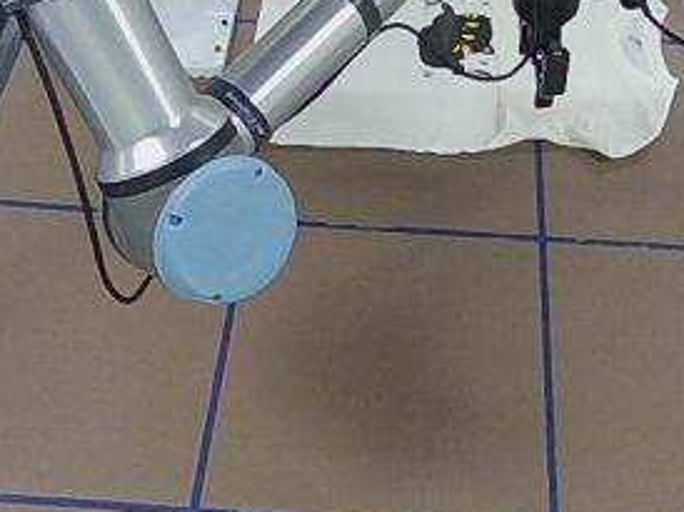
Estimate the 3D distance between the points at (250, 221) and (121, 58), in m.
0.151
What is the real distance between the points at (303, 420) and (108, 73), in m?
0.545
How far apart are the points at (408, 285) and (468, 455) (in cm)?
24.0
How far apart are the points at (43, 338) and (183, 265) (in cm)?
54.5
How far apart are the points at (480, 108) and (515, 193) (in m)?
0.163
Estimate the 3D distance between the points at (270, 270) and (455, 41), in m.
0.826
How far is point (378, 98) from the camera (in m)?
1.378
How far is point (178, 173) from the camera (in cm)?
67.3
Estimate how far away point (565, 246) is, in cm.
122.5
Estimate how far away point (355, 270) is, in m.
1.199
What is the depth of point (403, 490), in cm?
103.1
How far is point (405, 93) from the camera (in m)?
1.381
